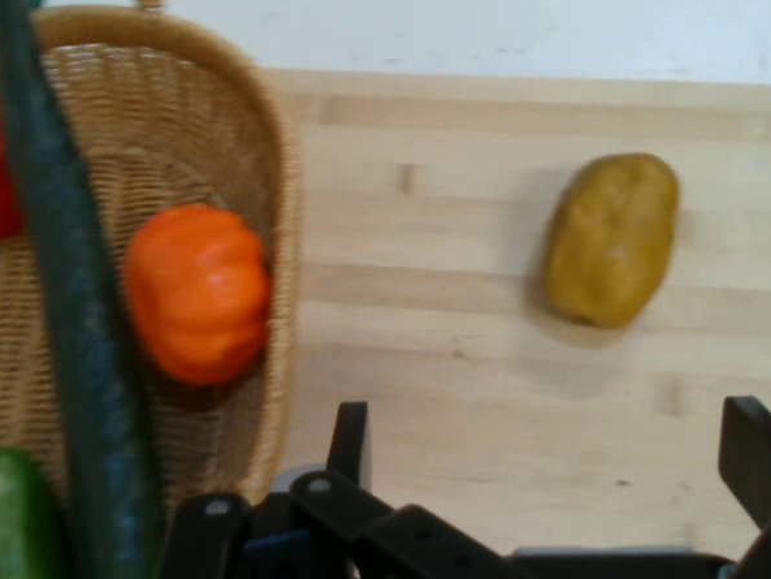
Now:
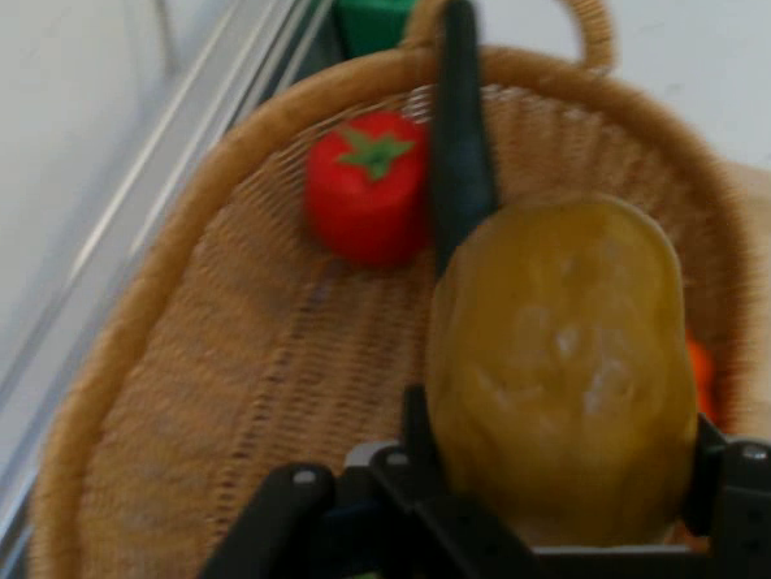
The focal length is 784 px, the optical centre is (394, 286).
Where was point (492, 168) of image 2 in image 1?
[59, 118]
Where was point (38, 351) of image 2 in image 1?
out of view
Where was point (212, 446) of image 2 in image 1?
out of view
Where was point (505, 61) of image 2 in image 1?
[69, 18]
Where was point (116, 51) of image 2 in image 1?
out of view
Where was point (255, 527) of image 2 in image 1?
on the gripper
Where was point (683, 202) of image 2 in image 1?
[250, 114]
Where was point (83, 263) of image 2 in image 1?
out of view
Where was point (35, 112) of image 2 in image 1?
out of view
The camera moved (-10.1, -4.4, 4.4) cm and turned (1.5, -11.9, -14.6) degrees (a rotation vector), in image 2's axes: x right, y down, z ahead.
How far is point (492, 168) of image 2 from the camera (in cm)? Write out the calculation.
Match in image 1: (59, 118)
Lens distortion: small
With the camera's turn undone = (59, 118) rotated by (-1.5, 11.9, 14.6) degrees = (284, 94)
Shift in x = 284 - 492 = -208 px
Pixels from centre = 284 - 394 = -110 px
Depth = (focal length × move right - pixels from centre × move ahead) / shift = (784 × (-10.1) - (-110) × 4.4) / (-208) = (-7918.4 - (-484)) / (-208) = -7434.4 / (-208) = 35.7 cm
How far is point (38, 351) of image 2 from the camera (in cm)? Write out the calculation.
Match in image 1: out of view, so can't triangulate
Depth ≈ 46.4 cm
